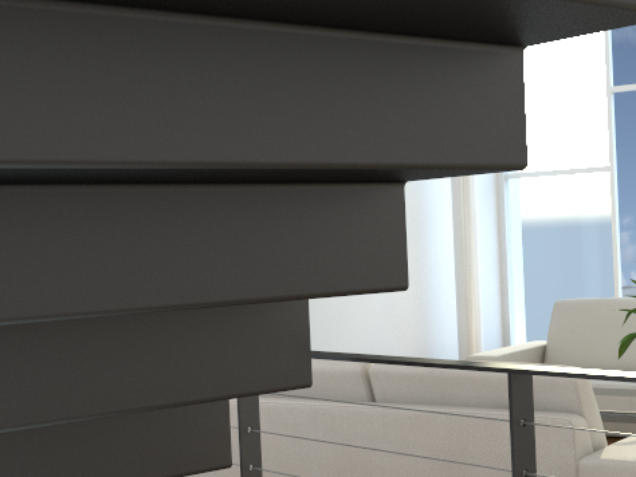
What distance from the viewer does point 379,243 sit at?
5.85 ft

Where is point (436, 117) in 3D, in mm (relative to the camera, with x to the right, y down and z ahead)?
(151, -154, 1522)

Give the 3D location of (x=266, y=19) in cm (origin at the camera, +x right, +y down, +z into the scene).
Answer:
(-6, -25, 134)

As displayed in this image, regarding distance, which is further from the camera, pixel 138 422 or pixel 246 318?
pixel 138 422

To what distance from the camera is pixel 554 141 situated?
7.73m

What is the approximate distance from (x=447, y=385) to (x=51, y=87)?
7.15ft

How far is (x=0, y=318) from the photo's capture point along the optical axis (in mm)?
1392

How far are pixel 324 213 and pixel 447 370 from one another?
156cm

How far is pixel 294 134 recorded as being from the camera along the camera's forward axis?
4.50 feet

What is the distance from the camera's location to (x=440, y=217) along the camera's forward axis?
7.25 metres

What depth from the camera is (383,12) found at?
133cm

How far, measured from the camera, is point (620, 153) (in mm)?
7485

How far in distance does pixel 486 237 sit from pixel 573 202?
1.95 ft

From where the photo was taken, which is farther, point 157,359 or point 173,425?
point 173,425

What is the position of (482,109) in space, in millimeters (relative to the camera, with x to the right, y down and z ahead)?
(217, -171, 1577)

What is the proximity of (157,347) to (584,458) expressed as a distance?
148cm

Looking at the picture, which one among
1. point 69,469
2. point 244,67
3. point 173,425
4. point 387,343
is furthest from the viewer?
point 387,343

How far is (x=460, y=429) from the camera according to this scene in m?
3.10

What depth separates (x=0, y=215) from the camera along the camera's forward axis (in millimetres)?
1397

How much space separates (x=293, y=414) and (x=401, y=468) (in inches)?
14.9

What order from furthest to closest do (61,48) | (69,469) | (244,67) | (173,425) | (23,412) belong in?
(173,425), (69,469), (23,412), (244,67), (61,48)

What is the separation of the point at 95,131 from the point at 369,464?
7.26 feet

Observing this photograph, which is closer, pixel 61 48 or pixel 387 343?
pixel 61 48
